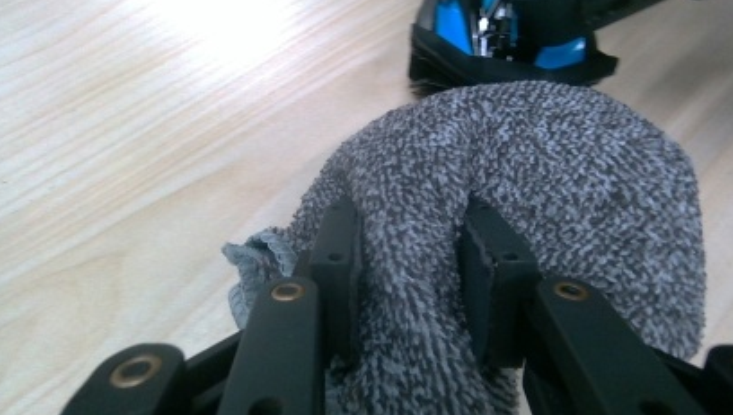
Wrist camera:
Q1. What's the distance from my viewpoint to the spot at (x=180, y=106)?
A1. roughly 158 millimeters

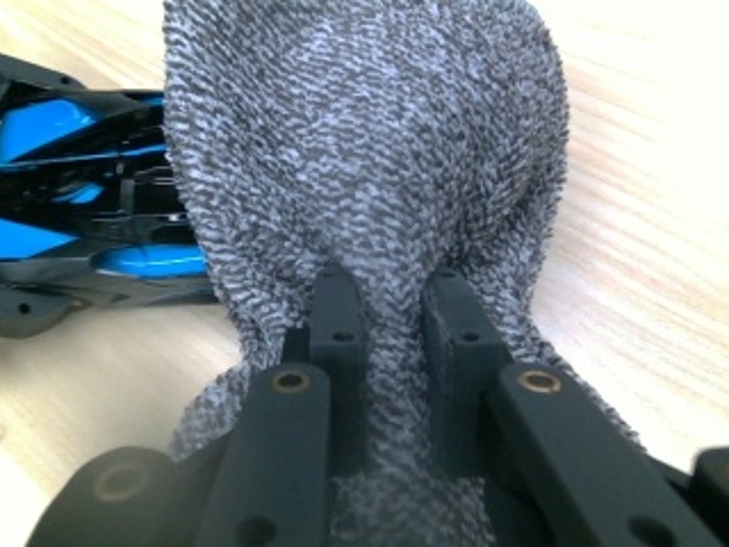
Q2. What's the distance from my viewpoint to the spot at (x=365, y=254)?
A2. roughly 94 millimeters

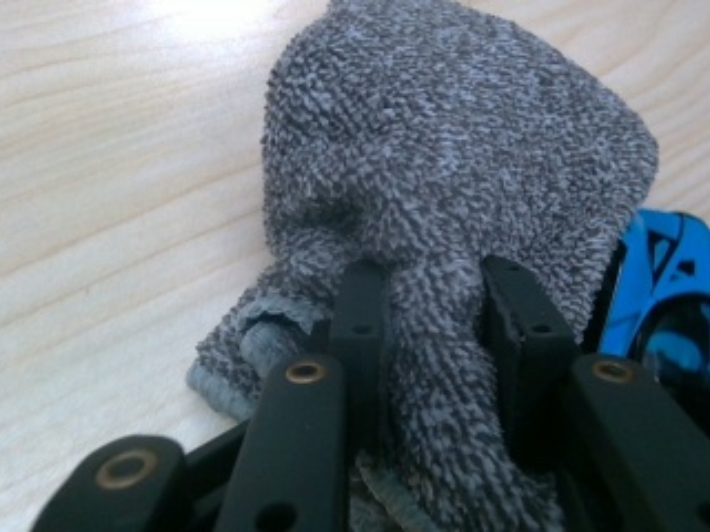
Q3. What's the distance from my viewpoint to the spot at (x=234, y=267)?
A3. roughly 124 millimeters

